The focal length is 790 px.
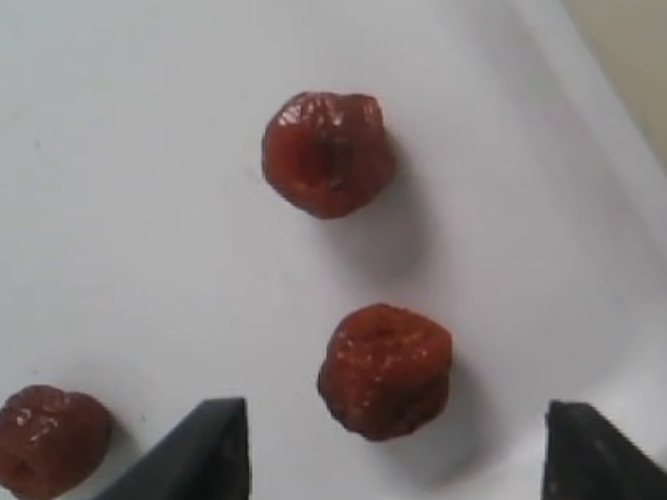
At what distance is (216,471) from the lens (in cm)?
10.1

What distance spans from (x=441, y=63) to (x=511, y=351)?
6.0 centimetres

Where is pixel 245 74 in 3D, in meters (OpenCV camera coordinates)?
(-0.018, -0.036, 0.166)

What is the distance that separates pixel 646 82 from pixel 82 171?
12.0 centimetres

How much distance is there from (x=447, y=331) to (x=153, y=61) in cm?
8.4

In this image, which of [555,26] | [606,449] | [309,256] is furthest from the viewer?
[309,256]

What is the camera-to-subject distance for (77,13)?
174 mm

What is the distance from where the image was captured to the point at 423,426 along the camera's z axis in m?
0.168

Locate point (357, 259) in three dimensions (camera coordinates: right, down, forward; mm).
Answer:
(5, 2, 166)

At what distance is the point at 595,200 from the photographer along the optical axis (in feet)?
0.496

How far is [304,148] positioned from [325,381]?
45mm

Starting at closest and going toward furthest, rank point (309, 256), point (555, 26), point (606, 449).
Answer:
point (606, 449)
point (555, 26)
point (309, 256)

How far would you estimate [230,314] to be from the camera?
175mm

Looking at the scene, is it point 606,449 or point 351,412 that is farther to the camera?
point 351,412

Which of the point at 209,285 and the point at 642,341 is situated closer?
the point at 642,341

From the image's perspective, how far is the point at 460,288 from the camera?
0.161m

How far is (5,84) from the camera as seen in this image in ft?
0.595

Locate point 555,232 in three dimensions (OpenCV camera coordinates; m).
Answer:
(0.044, -0.004, 0.154)

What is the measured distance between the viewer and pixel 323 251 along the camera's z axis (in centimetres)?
16.7

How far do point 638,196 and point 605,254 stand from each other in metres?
0.013

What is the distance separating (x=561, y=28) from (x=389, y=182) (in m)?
0.043

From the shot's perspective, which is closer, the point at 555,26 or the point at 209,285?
the point at 555,26

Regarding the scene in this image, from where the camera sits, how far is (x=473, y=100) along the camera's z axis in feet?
0.507
